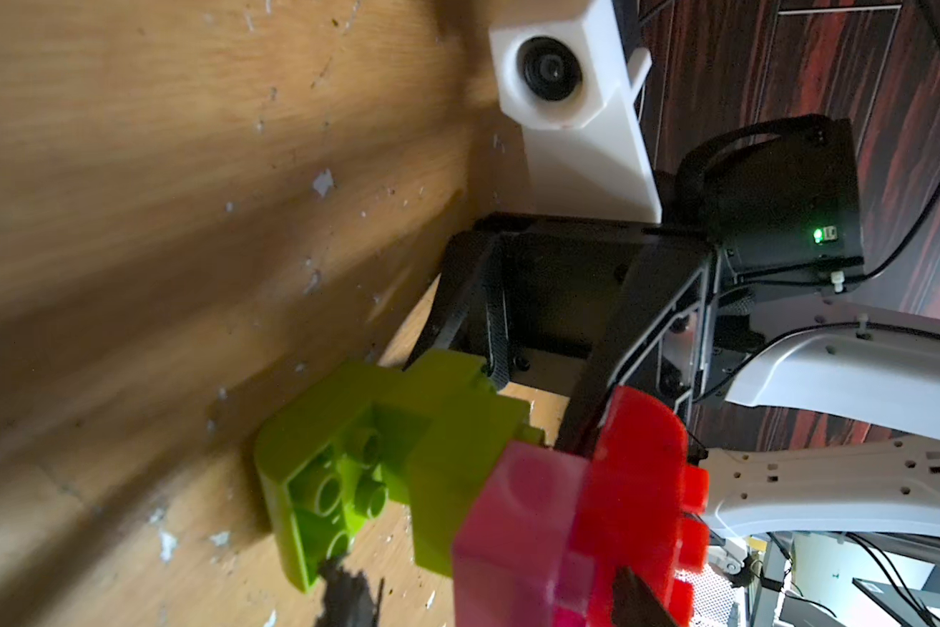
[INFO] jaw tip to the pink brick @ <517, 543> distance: 0.6 inches
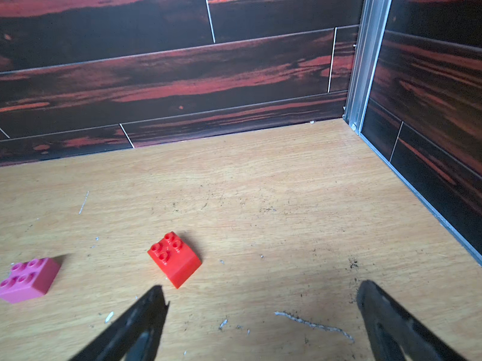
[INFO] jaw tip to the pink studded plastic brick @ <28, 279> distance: 10.3 inches
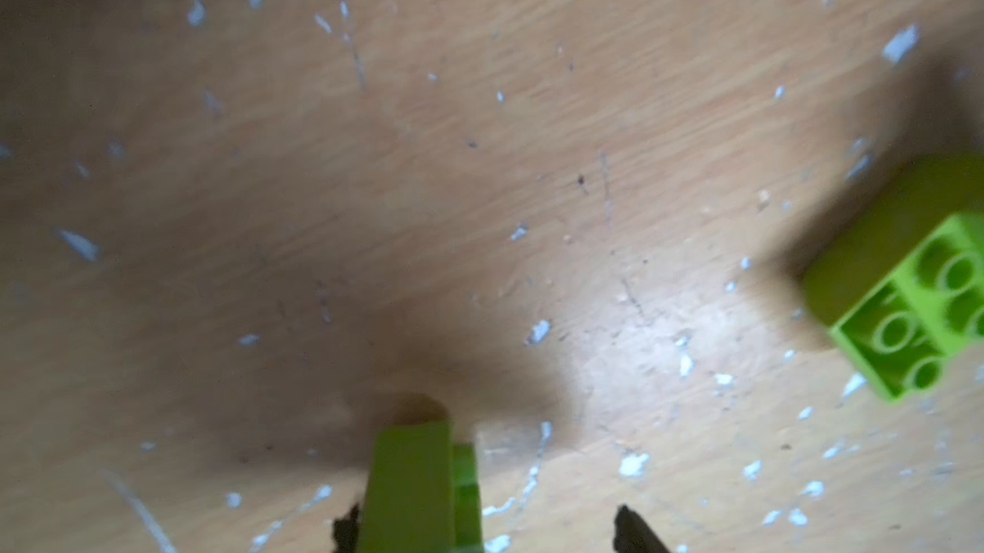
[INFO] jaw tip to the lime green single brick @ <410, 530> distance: 1.1 inches
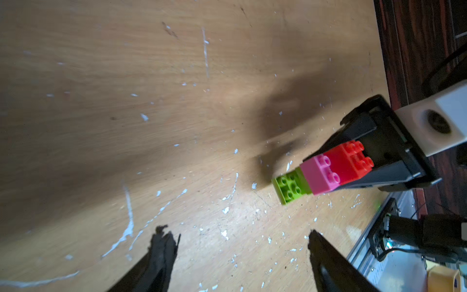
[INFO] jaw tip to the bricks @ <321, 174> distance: 4.5 inches
